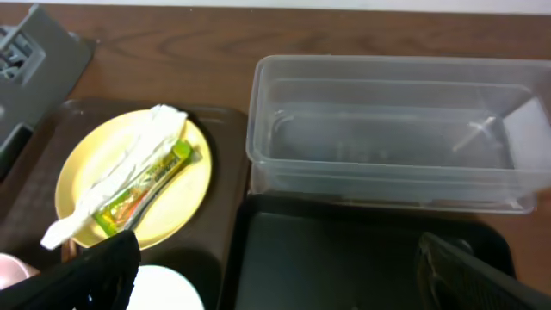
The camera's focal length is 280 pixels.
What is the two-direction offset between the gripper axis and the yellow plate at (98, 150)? You'd move 22.8 cm to the left and 7.4 cm down.
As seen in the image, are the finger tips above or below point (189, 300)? The finger tips appear above point (189, 300) in the image.
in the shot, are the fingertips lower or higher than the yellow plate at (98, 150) In the shot, the fingertips appear lower than the yellow plate at (98, 150).
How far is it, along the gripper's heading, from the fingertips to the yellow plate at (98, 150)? That'd be 25.6 cm.
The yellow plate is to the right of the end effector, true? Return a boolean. false
